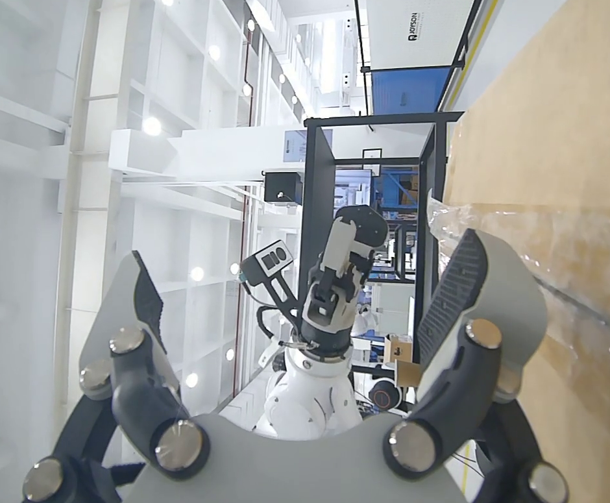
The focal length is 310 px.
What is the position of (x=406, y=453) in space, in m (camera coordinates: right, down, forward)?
(0.017, 0.034, 0.055)

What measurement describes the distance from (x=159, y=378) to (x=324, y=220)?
898 mm

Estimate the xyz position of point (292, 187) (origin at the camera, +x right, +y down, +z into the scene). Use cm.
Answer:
(-17.0, -74.4, 377.4)

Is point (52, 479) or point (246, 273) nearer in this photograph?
point (52, 479)

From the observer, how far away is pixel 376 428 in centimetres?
6.2

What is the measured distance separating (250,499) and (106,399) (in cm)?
4.4

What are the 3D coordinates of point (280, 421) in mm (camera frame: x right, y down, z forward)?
(-29, 195, 381)

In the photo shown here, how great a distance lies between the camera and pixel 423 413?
6.5 cm

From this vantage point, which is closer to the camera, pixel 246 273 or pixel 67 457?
pixel 67 457

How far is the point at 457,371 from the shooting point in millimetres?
69

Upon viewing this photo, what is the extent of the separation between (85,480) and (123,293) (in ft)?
0.157

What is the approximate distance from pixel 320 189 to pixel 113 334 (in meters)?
0.851

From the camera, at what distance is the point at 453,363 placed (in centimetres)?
7.1

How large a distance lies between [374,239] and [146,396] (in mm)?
295

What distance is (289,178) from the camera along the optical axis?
12.377ft

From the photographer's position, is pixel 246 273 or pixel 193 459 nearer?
pixel 193 459

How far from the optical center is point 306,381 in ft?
1.216

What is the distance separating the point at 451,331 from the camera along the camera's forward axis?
0.080 m

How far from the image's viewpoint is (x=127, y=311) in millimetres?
90

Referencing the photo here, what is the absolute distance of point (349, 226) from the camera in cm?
31.5

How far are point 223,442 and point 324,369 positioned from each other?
0.323 m
